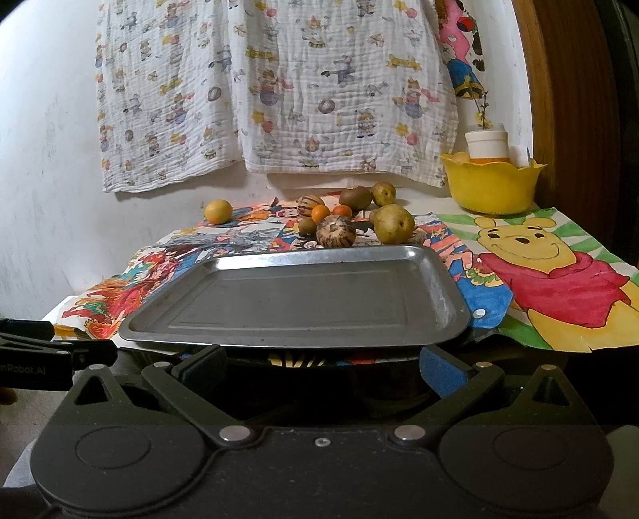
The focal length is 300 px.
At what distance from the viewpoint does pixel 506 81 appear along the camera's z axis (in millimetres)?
472

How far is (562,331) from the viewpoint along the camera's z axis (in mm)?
183

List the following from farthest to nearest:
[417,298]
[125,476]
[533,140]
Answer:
[533,140], [417,298], [125,476]

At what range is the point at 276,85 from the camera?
54.1 centimetres

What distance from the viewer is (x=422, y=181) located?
0.594 m

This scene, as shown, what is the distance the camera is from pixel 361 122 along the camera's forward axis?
56.3 cm

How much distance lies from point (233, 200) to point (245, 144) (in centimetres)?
16.9

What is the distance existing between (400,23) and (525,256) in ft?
1.703

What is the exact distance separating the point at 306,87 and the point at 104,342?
1.961 ft

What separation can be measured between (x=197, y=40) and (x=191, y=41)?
0.023 m

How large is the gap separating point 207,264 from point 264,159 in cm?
30.6

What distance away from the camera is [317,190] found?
658 millimetres

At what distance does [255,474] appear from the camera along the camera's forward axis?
0.043m

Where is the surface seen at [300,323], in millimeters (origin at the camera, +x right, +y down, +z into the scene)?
(-20, 41, 251)

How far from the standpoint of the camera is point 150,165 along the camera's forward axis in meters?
0.681

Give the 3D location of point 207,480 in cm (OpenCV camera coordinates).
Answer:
(-2.0, 3.6, 4.0)

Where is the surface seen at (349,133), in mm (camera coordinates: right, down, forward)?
(55, -296, 577)

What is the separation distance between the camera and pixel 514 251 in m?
0.336

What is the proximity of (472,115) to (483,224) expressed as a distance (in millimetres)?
282

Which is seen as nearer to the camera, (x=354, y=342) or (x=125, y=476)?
(x=125, y=476)

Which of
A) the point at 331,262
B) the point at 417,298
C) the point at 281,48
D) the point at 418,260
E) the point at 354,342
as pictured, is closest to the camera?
the point at 354,342

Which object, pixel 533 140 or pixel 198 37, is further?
pixel 198 37

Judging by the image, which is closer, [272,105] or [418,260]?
[418,260]
